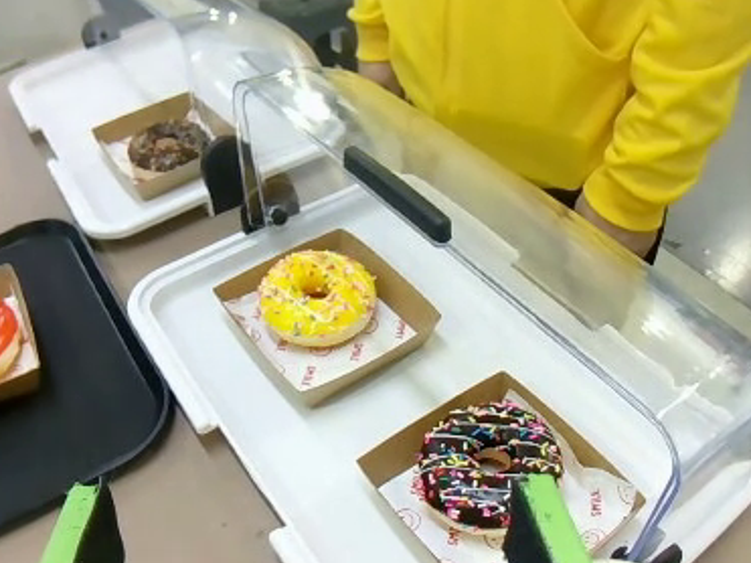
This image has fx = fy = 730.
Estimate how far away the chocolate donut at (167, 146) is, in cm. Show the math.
Actual span ≈ 8.9 cm
Edge pixels: (131, 163), (202, 128)
Span in the image = √((202 - 131)² + (163 - 128)²) = 79 px
Distance from the camera = focal length × actual span / span in the image = 730 × 8.9 / 79 = 82.2 cm
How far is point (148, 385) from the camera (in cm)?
56.8
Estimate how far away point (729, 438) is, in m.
0.323
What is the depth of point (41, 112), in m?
0.919
